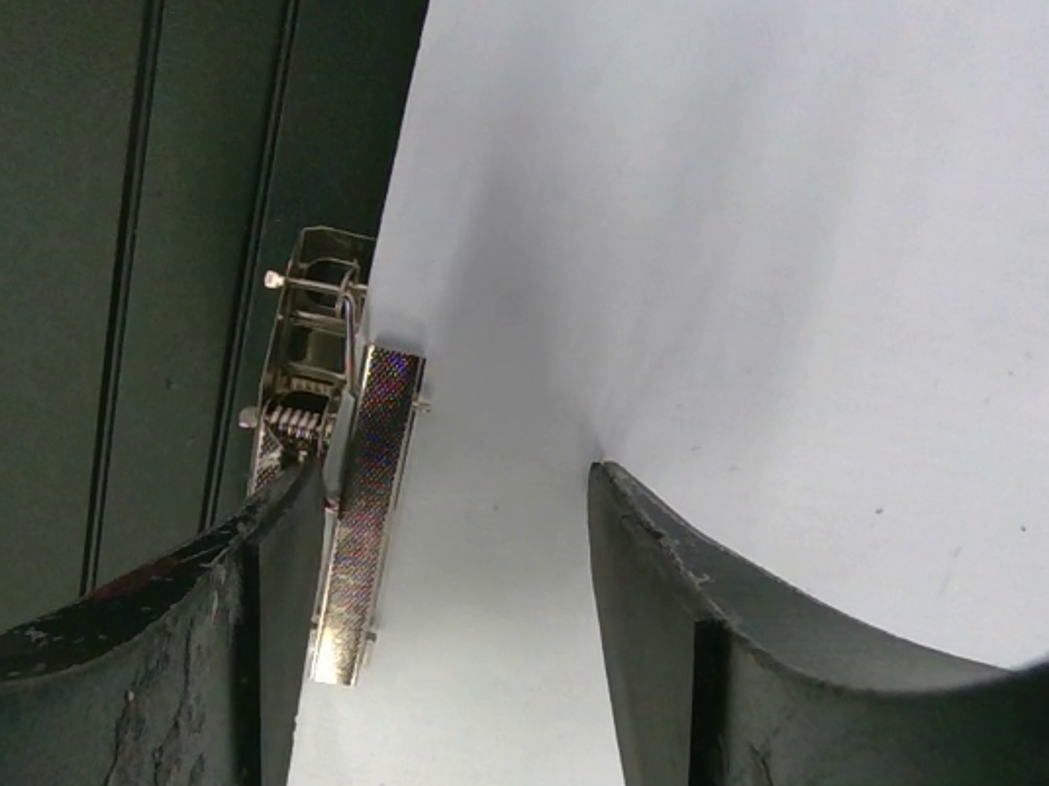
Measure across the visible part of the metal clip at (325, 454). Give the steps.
True size: about 2.6 cm
Endpoints: (255, 442), (402, 469)
Size in the image = sqrt((402 - 255)^2 + (469 - 442)^2) = 149 px
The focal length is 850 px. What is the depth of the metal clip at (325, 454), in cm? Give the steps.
Depth = focal length * true size / size in the image = 850 * 2.6 / 149 = 14.8 cm
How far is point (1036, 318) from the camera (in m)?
0.160
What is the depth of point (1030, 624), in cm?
18.4
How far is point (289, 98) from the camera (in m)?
0.134
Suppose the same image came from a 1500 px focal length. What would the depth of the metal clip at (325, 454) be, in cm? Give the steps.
Depth = focal length * true size / size in the image = 1500 * 2.6 / 149 = 26.2 cm
